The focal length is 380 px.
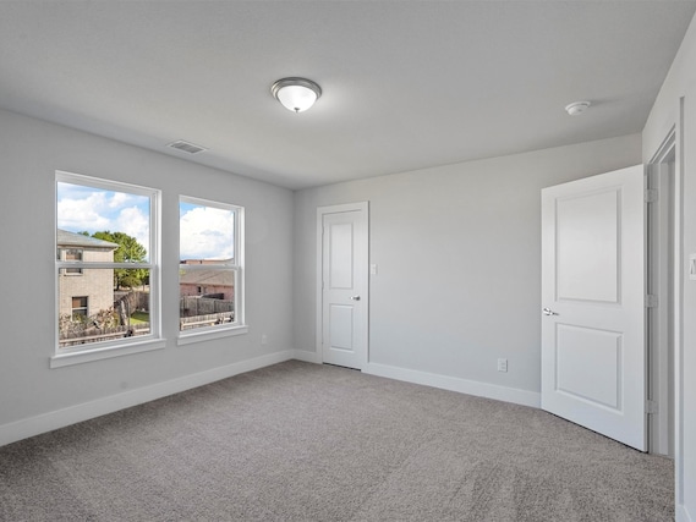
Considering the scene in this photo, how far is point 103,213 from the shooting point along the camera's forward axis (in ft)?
11.1

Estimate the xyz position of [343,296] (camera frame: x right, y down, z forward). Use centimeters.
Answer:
(-7, 47, 502)

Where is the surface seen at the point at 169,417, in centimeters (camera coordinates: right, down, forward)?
(-154, 135, 322)

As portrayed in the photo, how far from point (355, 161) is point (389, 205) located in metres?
0.80

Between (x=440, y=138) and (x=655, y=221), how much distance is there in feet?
5.50

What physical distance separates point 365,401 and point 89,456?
89.1 inches

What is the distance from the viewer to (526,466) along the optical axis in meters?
2.54

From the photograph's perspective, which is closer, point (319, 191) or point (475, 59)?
point (475, 59)

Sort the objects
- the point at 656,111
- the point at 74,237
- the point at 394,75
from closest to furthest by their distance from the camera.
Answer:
the point at 394,75
the point at 656,111
the point at 74,237

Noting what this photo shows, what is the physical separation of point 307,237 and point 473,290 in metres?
2.38

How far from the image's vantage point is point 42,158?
2867 millimetres

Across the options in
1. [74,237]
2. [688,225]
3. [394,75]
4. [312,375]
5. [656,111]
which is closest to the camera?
[688,225]

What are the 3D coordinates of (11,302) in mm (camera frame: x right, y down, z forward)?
(-2474, 306, 2695)

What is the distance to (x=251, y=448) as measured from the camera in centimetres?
271

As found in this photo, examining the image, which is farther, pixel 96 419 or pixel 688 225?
pixel 96 419

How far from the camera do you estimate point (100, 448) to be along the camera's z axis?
104 inches

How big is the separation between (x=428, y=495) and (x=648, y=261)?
2.23 metres

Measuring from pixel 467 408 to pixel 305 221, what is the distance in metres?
3.15

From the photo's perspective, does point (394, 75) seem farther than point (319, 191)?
No

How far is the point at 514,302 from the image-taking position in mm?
3833

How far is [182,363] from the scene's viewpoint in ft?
13.0

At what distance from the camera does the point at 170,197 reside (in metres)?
3.85

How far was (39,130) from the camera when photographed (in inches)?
112
